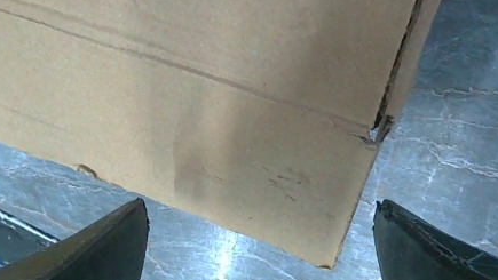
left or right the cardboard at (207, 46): Left
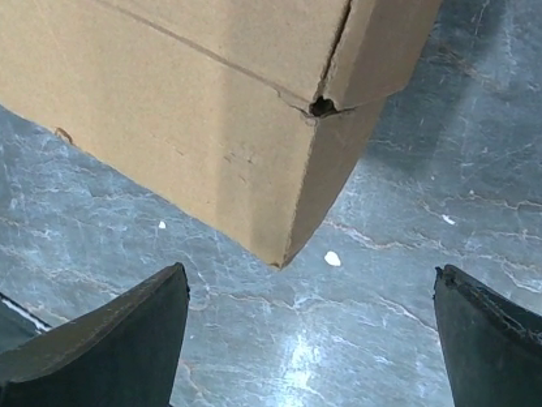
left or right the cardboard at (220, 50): Left
